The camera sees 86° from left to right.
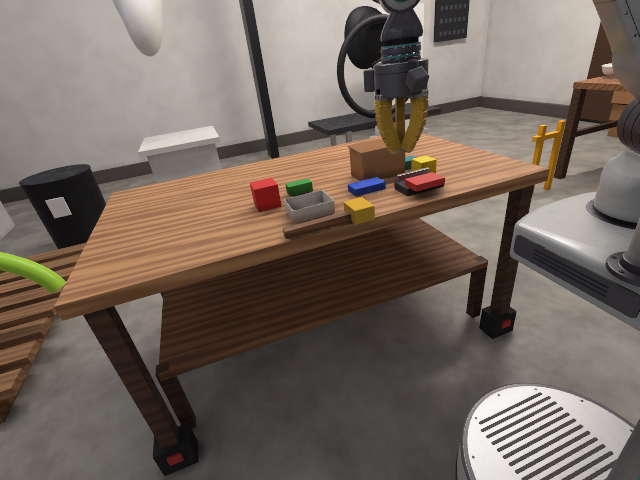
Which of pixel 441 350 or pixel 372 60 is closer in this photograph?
pixel 441 350

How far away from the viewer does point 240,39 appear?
4.848 meters

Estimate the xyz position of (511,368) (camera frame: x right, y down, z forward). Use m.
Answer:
(0.866, 0.581, 1.553)

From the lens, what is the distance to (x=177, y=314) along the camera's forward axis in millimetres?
1558

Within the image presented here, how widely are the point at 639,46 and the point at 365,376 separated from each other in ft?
4.791

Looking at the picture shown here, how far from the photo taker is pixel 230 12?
15.333 feet

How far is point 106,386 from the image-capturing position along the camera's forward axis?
5.672ft

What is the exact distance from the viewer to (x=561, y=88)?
516.4 cm

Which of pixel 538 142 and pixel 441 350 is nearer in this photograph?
pixel 441 350

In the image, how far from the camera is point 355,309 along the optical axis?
4.805 ft

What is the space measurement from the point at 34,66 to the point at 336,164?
4732 millimetres

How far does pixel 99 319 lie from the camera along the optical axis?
0.975 meters

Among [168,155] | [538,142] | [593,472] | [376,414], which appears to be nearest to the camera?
[593,472]

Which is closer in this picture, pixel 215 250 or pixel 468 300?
pixel 215 250

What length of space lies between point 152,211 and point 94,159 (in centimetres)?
437.3

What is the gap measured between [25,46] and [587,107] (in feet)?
23.925

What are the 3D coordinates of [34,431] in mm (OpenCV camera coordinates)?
(-1290, 865, 1552)

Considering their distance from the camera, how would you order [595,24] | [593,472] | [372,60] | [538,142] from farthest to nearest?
[595,24] > [372,60] > [538,142] > [593,472]

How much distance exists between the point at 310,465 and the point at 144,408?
0.636 metres

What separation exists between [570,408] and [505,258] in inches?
24.48

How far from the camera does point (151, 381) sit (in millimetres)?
1174

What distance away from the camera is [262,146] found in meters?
5.541

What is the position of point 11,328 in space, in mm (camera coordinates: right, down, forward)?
(-1741, 499, 1938)
